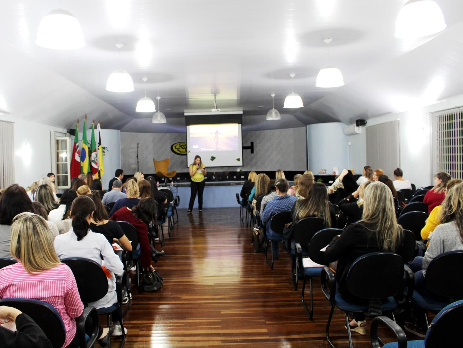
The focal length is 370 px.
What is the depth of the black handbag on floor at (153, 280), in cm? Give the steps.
Opposite edges: (151, 269), (151, 291)
Real span: about 26.4 cm
Apparent span = 291 - 269 = 22 px
Distance from the camera = focal length * real span / apparent span = 370 * 26.4 / 22 = 444.0 cm
